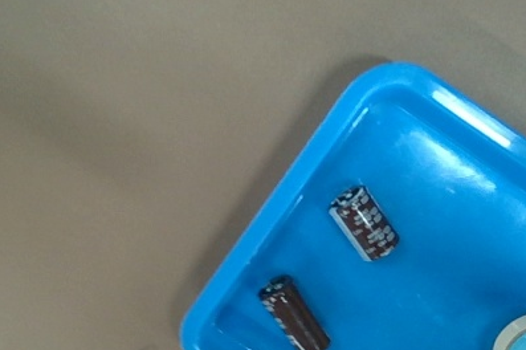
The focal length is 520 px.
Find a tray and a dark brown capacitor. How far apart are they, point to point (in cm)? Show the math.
Tray: at (504, 231), depth ≈ 36.3 cm
Dark brown capacitor: at (281, 297), depth ≈ 37.4 cm
Gap across the image ≈ 16.5 cm
Depth gap = 37.4 − 36.3 = 1.1 cm
Straight-line distance = √(gap across the image² + depth gap²) = √(16.5² + 1.1²) = 16.5 cm
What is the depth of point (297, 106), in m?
0.358
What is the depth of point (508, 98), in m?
0.339
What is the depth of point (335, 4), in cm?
33.3
